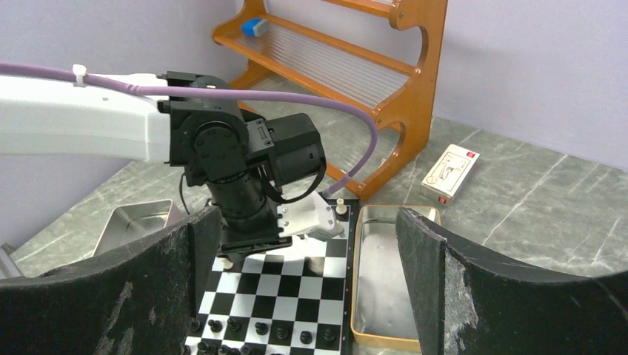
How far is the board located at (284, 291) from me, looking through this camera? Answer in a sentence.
The image puts the board located at (284, 291) at a depth of 461 mm.
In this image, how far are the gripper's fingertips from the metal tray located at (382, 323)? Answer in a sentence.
The metal tray located at (382, 323) sits 341 mm from the gripper's fingertips.
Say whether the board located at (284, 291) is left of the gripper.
Yes
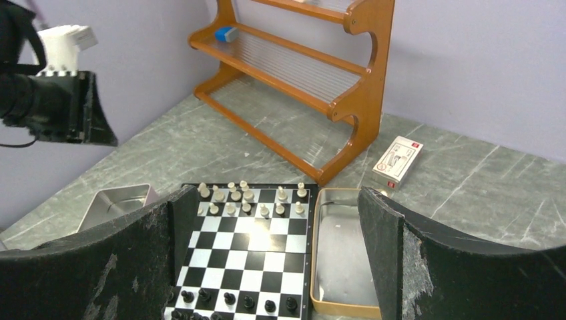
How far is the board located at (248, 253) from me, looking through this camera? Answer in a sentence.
The image puts the board located at (248, 253) at a depth of 476 mm.
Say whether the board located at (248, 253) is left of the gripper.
Yes
